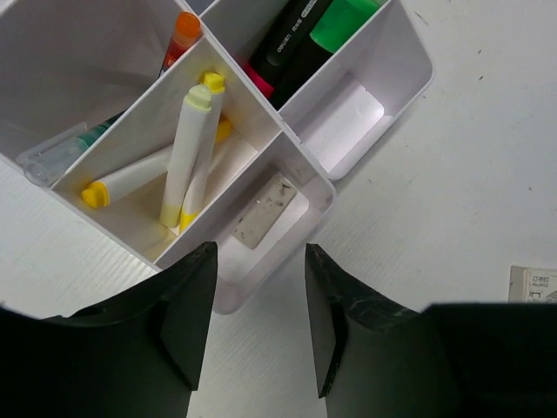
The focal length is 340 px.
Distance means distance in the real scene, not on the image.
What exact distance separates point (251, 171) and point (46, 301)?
0.187m

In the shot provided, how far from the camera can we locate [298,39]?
20.9 centimetres

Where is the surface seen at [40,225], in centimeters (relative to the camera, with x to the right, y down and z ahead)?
(-17.1, 1.0, 25.0)

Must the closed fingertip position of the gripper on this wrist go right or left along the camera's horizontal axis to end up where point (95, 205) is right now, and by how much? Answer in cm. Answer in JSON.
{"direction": "left", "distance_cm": 7.7}

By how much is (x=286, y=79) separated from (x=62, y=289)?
219mm

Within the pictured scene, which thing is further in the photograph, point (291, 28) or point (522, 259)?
point (522, 259)

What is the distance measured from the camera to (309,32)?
20.4cm

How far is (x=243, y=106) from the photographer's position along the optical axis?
190 millimetres

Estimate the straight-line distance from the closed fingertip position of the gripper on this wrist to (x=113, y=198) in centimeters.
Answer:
7.8

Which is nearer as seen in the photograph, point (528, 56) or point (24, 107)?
point (24, 107)

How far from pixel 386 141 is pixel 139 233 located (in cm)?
19.5

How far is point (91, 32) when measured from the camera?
159mm

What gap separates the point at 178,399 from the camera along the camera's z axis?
0.094 metres

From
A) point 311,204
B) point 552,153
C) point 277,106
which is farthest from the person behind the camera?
point 552,153

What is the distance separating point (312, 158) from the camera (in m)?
0.181

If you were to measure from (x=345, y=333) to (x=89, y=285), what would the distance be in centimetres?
23.7

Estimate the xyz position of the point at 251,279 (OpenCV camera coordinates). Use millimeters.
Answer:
(-13, 44, 222)

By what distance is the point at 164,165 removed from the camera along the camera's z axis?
195 millimetres

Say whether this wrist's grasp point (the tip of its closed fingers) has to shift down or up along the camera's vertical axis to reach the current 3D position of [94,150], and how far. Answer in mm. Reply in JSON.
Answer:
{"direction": "up", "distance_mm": 43}

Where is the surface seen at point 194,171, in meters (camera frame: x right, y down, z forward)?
(-0.046, -0.024, 0.201)

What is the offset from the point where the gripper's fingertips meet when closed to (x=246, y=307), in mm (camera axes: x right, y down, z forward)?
(-14, 55, 107)

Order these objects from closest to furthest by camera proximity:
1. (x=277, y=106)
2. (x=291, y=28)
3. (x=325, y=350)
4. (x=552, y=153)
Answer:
(x=325, y=350)
(x=291, y=28)
(x=277, y=106)
(x=552, y=153)

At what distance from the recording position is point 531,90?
0.912 ft

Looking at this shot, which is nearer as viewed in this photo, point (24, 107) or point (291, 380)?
point (24, 107)

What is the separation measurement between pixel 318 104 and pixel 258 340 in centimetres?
18.6

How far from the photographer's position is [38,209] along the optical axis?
0.820ft

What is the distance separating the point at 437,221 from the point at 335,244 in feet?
0.275
